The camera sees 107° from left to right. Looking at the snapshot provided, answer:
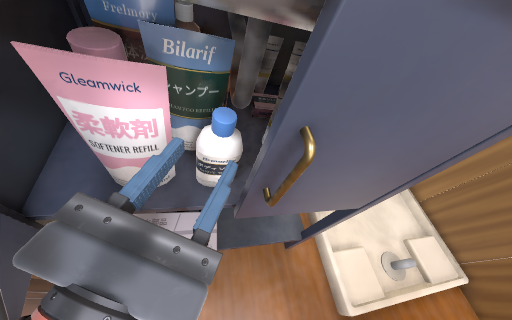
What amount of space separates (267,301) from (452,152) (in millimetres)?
654

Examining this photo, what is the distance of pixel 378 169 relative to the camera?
0.25 metres

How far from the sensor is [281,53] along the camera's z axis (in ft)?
1.62

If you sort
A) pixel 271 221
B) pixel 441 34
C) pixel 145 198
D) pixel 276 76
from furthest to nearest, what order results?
1. pixel 271 221
2. pixel 276 76
3. pixel 145 198
4. pixel 441 34

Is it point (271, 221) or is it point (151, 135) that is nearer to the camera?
point (151, 135)

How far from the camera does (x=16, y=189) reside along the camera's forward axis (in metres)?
0.24

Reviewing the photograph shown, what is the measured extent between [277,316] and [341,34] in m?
0.77

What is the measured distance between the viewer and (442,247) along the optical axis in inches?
34.50

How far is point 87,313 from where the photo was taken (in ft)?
0.32

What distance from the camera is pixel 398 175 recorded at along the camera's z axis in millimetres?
280

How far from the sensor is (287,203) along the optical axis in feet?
1.00

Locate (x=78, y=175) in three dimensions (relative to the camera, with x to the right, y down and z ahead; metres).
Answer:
(-0.270, 0.024, 0.291)

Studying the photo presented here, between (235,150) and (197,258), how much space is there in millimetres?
155

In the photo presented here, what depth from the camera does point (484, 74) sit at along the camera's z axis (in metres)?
0.14

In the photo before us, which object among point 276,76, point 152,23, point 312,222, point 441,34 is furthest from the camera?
point 312,222

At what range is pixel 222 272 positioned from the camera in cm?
65.0

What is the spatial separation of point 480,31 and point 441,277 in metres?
1.09

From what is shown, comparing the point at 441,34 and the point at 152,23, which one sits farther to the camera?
the point at 152,23

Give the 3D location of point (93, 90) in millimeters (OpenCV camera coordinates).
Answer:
(-152, -65, 179)

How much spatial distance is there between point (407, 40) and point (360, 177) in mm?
190

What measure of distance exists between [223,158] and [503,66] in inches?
10.35

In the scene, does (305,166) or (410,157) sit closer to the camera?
(305,166)

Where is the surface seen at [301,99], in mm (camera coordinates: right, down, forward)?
(31, -41, 130)
